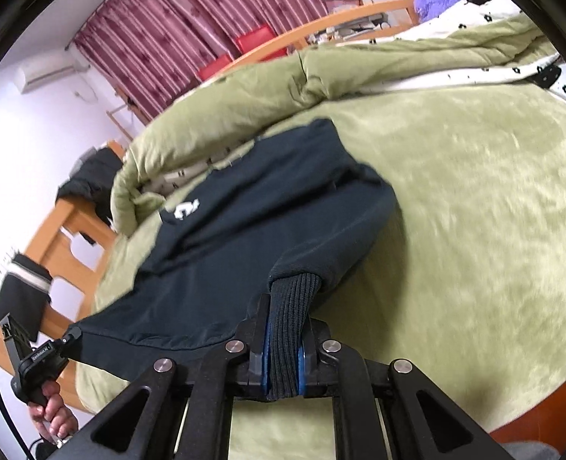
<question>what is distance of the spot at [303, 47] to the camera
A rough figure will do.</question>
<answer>around 80 cm</answer>
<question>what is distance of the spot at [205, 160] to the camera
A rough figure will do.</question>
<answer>around 72 cm</answer>
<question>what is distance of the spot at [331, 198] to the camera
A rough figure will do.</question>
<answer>around 33 cm</answer>
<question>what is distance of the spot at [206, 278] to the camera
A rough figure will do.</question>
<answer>around 36 cm</answer>
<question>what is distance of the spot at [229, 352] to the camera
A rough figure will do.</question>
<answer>around 7 cm</answer>
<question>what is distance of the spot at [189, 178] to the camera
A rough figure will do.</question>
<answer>around 78 cm</answer>
